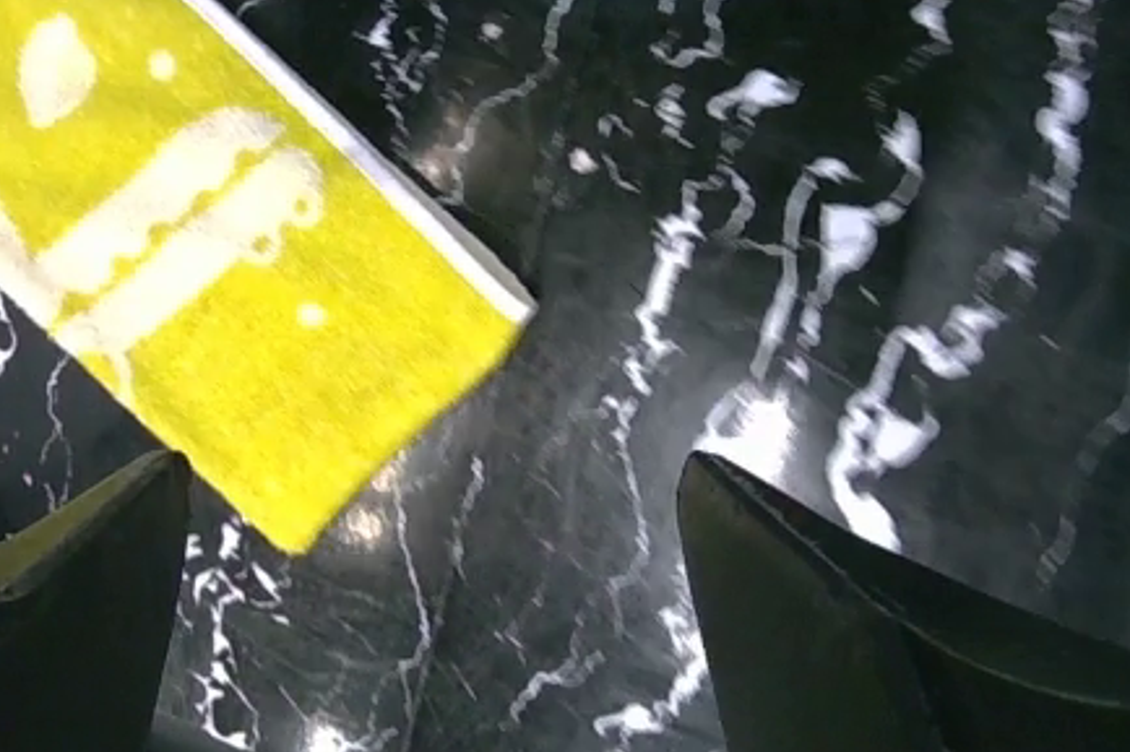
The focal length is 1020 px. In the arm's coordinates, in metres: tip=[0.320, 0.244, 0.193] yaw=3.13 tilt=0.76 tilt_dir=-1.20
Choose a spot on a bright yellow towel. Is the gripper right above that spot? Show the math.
Bright yellow towel: pixel (82, 120)
Where the gripper would land: (633, 311)
Offset right in the image ≈ -0.186 m
Offset up in the image ≈ 0.061 m
Image right, in the arm's axes = (cos(yaw), sin(yaw)) = (cos(3.13), sin(3.13)) = (-1.000, 0.012)
Image up, in the arm's axes = (-sin(yaw), cos(yaw)) = (-0.012, -1.000)
Move = offset right × image right + offset up × image up = -0.186 × (-1.000, 0.012) + 0.061 × (-0.012, -1.000) = (0.185, -0.063) m
New position = tip + move = (0.320, 0.244) + (0.185, -0.063) = (0.505, 0.181) m
Length of the move = √(0.185² + (-0.063)²) = 0.195 m
Lined up (within 0.02 m)? 0.195 ≥ 0.02, so no
